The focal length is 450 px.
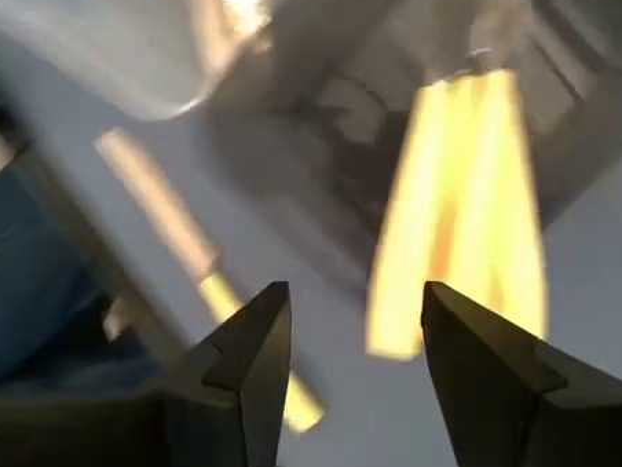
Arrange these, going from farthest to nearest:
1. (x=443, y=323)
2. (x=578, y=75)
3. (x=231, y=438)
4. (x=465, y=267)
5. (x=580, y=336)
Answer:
1. (x=580, y=336)
2. (x=578, y=75)
3. (x=465, y=267)
4. (x=443, y=323)
5. (x=231, y=438)

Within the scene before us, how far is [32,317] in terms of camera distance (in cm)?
46.3

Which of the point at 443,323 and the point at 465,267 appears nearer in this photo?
the point at 443,323

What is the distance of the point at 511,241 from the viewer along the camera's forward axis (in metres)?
0.167

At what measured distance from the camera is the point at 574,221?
22.9 centimetres

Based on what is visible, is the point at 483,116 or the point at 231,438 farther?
the point at 483,116

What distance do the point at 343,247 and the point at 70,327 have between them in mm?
377

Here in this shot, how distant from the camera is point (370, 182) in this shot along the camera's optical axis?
0.803 feet

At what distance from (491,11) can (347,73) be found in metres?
0.076

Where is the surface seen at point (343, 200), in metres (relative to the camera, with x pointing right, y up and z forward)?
(0.018, 0.018, 0.250)

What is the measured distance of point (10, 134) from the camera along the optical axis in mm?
275

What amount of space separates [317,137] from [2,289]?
0.383m

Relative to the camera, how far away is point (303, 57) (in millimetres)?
237

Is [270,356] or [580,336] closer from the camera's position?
[270,356]

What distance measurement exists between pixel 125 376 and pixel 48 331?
0.307ft

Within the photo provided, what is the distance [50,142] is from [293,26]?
0.546 ft

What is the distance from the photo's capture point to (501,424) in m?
0.073

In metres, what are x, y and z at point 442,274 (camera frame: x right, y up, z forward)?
(0.049, -0.015, 0.165)

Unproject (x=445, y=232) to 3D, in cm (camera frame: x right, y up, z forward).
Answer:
(5.1, 0.1, 16.7)

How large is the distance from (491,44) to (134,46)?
0.194m

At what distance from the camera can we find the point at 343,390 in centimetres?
27.5

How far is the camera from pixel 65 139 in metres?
0.274

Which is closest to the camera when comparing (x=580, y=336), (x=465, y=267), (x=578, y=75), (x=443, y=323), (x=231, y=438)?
(x=231, y=438)
